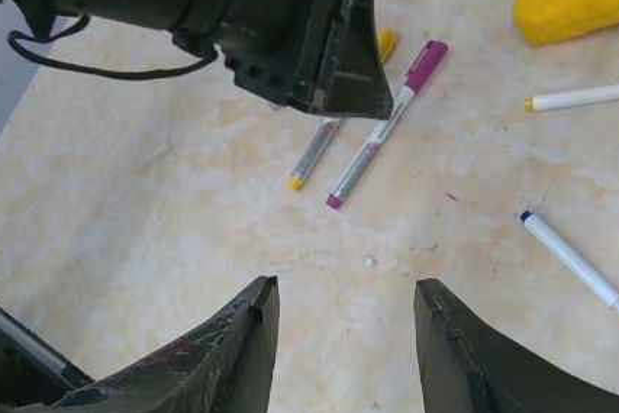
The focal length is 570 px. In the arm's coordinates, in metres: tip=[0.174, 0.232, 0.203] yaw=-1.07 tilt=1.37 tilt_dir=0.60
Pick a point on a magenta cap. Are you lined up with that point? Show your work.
Magenta cap: at (435, 49)
Spot straight below the gripper: (508, 404)
Offset right in the image ≈ -0.018 m
Offset up in the image ≈ 0.238 m
Image right, in the arm's axes = (cos(yaw), sin(yaw)) = (cos(-1.07), sin(-1.07)) = (0.480, -0.877)
Image up, in the arm's axes = (-sin(yaw), cos(yaw)) = (0.877, 0.480)
Move = offset right · image right + offset up · image up = -0.018 · (0.480, -0.877) + 0.238 · (0.877, 0.480) = (0.200, 0.130) m
New position = tip + move = (0.174, 0.232) + (0.200, 0.130) = (0.374, 0.362) m
Length of the move = √(0.200² + 0.130²) = 0.239 m
Lined up (within 0.02 m)? 0.239 ≥ 0.02, so no
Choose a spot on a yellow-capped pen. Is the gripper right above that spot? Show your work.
Yellow-capped pen: at (328, 129)
Spot straight below the gripper: (508, 404)
Offset right in the image ≈ -0.105 m
Offset up in the image ≈ 0.198 m
Image right, in the arm's axes = (cos(yaw), sin(yaw)) = (cos(-1.07), sin(-1.07)) = (0.480, -0.877)
Image up, in the arm's axes = (-sin(yaw), cos(yaw)) = (0.877, 0.480)
Move = offset right · image right + offset up · image up = -0.105 · (0.480, -0.877) + 0.198 · (0.877, 0.480) = (0.123, 0.187) m
New position = tip + move = (0.174, 0.232) + (0.123, 0.187) = (0.297, 0.419) m
Length of the move = √(0.123² + 0.187²) = 0.224 m
Lined up (within 0.02 m)? 0.224 ≥ 0.02, so no
